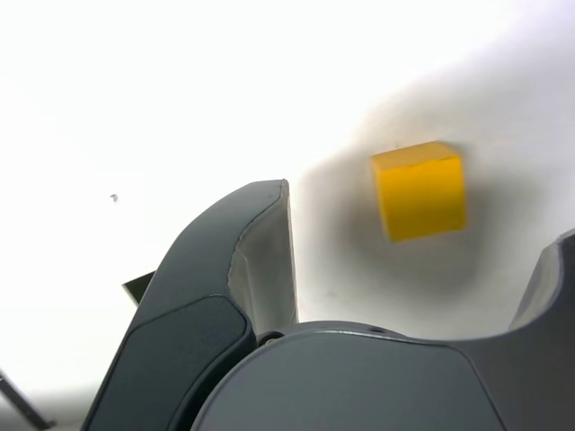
<question>Find a yellow cube and give the pixel. Write "missing" for anything that's not in the picture.</question>
<answer>(420,189)</answer>
<question>Distance, the spot at pixel (136,159) to the spot at pixel (52,319) in m? Number only.</question>
<answer>0.168</answer>
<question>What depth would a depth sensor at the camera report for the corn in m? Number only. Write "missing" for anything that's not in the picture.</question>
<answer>missing</answer>
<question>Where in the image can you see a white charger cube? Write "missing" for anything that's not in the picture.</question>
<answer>missing</answer>
<question>What distance separates the spot at pixel (466,91) from the camera in m? Number only.</question>
<answer>0.194</answer>
